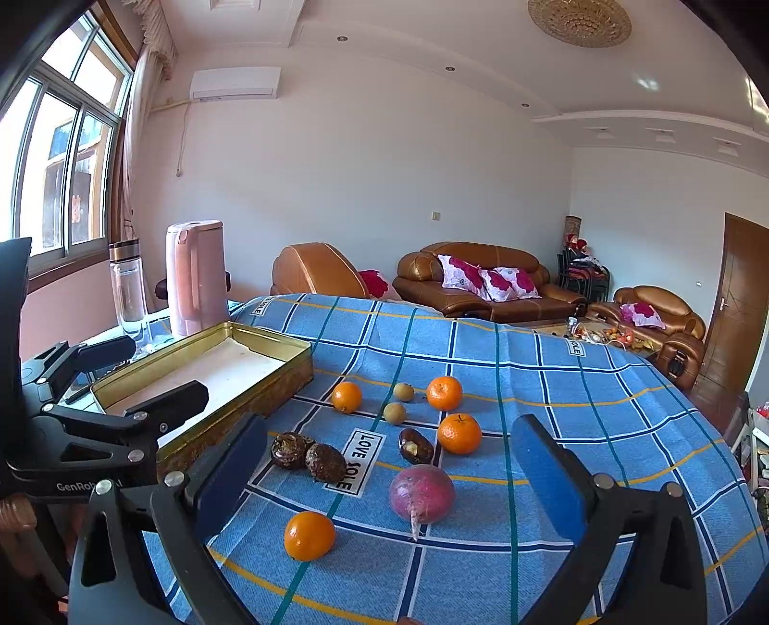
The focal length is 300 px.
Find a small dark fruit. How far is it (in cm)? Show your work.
Pixel: (415, 445)
Edges: (398, 446), (432, 445)
Size in pixels = √((432 − 398)² + (446 − 445)²) = 34 px
Real size ≈ 3.3 cm
Distance from the camera = focal length × real size ÷ size in pixels = 300 × 3.3 ÷ 34 = 29.1 cm
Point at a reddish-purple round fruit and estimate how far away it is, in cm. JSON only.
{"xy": [422, 491], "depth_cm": 19.7}
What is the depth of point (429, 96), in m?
2.38
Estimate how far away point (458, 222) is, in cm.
304.7
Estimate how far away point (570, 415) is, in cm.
34.8
